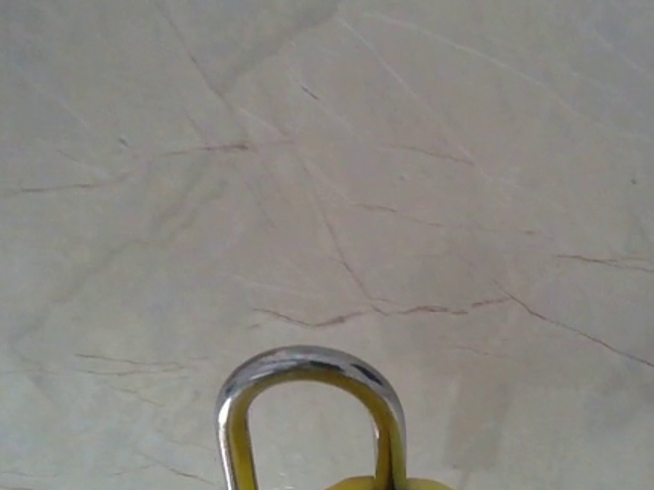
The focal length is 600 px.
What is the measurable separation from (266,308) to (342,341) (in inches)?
0.89

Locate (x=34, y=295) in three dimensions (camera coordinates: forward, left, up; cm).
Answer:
(17.8, 8.4, -1.5)

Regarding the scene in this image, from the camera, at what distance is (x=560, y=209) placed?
0.487ft

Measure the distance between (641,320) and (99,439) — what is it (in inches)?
5.91

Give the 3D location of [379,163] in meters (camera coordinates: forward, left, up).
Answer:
(0.159, -0.014, 0.021)

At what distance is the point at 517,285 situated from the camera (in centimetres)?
14.9

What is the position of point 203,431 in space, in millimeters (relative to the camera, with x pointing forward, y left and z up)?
(164, 34, -51)

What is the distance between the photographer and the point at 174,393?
167 millimetres

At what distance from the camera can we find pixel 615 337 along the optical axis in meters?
0.143

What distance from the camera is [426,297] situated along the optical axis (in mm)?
154

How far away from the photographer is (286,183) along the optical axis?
16.4cm

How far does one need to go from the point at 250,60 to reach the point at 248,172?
31 millimetres

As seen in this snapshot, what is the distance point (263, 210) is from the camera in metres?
0.165

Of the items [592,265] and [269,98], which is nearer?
[592,265]

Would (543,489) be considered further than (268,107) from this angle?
No

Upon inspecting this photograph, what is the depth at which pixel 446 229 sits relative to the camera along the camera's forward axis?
15.4 cm

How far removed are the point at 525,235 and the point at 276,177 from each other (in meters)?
0.068

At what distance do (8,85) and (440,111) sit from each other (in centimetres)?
12.5

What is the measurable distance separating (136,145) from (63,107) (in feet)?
0.082

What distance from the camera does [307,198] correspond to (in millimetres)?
163

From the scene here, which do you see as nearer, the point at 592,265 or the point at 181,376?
the point at 592,265
